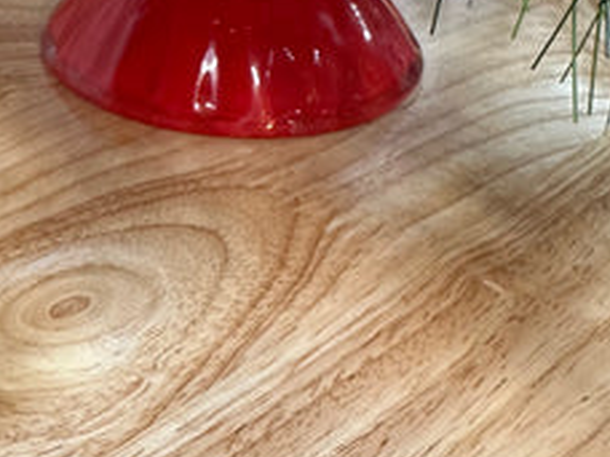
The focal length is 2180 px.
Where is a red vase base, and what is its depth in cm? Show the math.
Pixel: (234, 30)
Endpoints: (52, 17), (418, 46)
Size in the image = sqrt((418 - 52)^2 + (46 - 17)^2) = 367 px
Real size: about 10.2 cm
Depth = focal length * real size / size in the image = 2180 * 10.2 / 367 = 60.6 cm
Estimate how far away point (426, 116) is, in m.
0.614
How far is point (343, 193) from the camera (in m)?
0.565
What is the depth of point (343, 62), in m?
0.610
